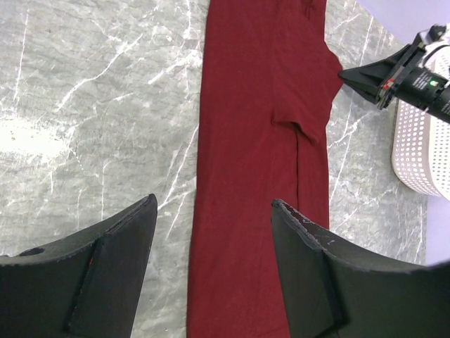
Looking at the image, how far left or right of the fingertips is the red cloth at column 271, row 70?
right 0.074 meters
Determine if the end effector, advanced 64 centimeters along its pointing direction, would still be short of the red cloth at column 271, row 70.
nope
